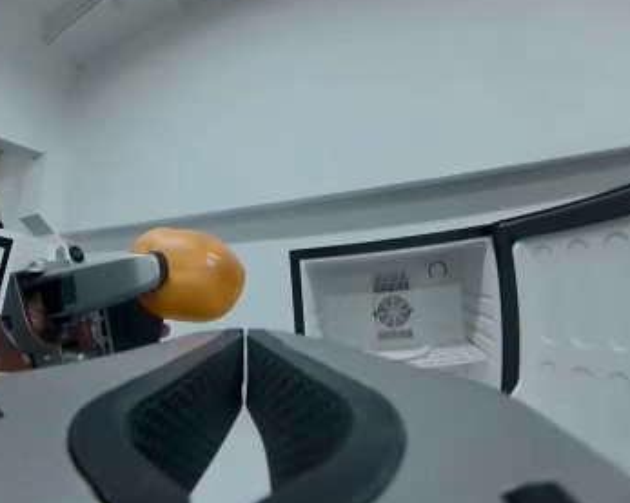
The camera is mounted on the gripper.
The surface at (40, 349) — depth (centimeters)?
13.5 centimeters.
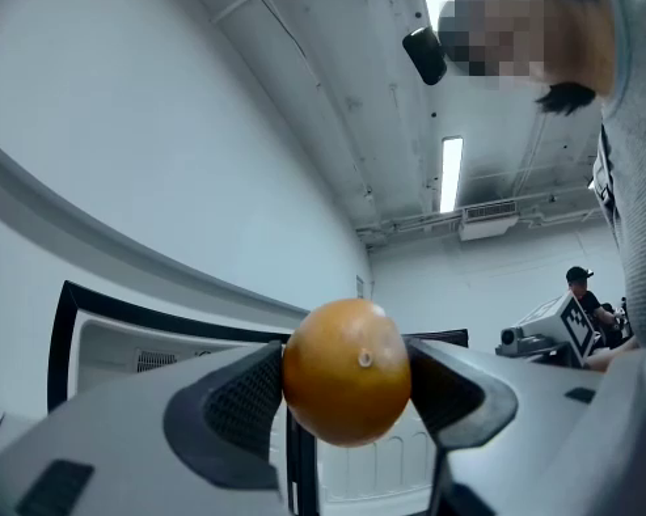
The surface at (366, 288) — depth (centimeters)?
338.4 centimeters.
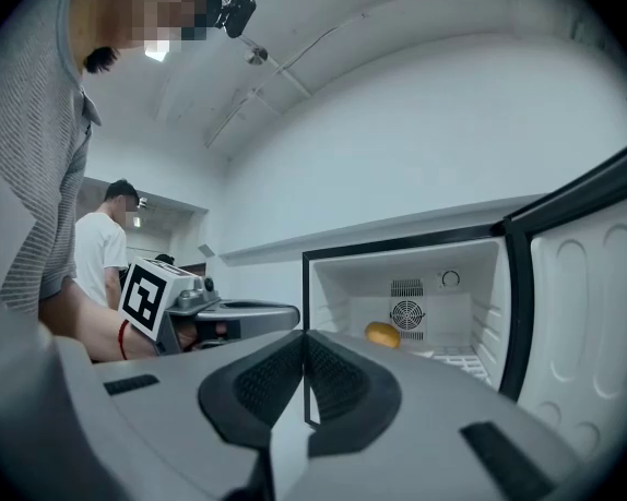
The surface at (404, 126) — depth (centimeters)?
84.8 centimeters.
